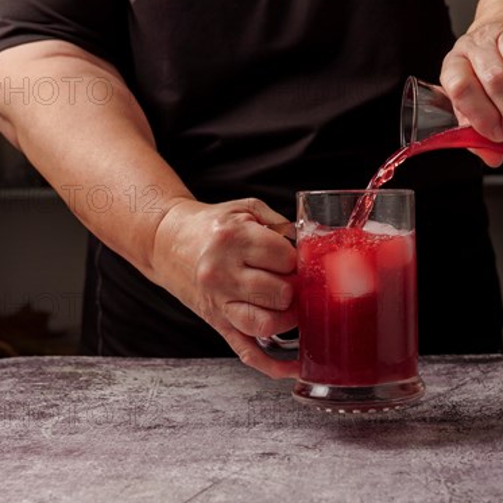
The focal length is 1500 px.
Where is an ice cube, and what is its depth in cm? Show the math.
Position in the image: (348, 274)
Edges: (324, 256), (374, 290)
Span in the image = √((374 − 324)² + (290 − 256)²) = 60 px
Actual span ≈ 4.0 cm
Depth = focal length × actual span ÷ span in the image = 1500 × 4.0 ÷ 60 = 100.0 cm
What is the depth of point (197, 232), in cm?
103.6
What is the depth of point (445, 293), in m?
1.344
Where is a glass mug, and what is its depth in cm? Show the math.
Position in the image: (355, 302)
Edges: (355, 192), (355, 410)
Span in the image = 410 − 192 = 218 px
Actual span ≈ 14.5 cm
Depth = focal length × actual span ÷ span in the image = 1500 × 14.5 ÷ 218 = 99.8 cm
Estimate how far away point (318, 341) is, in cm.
100.3
